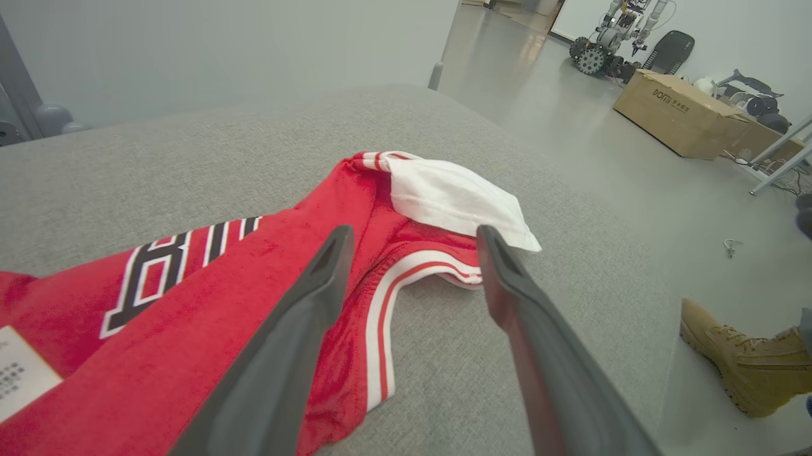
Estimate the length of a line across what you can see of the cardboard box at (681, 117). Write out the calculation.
True size ≈ 67.8 cm
Edges: (626, 88), (730, 143)
Size in the image = √((730 - 626)² + (143 - 88)²) = 118 px
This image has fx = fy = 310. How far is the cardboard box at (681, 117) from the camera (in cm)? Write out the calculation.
Distance from the camera = focal length · true size / size in the image = 310 · 67.8 / 118 = 178.1 cm
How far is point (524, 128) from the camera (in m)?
1.546
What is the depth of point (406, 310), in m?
0.198
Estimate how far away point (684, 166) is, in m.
1.661
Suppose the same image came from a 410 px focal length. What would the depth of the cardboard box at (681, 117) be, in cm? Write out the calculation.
Distance from the camera = focal length · true size / size in the image = 410 · 67.8 / 118 = 235.6 cm
